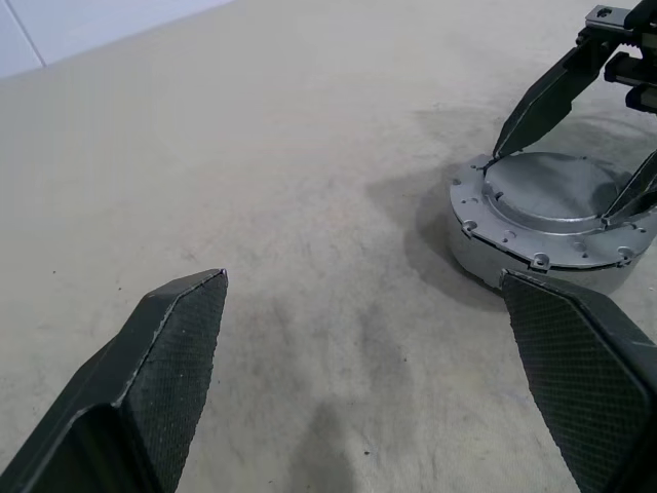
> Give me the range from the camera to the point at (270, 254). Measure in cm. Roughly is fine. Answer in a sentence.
The point at (270, 254) sits 23 cm from the camera.
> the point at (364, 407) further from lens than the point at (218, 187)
Nope
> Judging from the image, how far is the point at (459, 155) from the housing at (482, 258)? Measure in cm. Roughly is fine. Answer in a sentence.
distance from the point at (459, 155) to the housing at (482, 258) is roughly 11 cm
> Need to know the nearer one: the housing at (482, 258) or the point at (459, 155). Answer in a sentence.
The nearer to the camera, of the housing at (482, 258) and the point at (459, 155), is the housing at (482, 258).
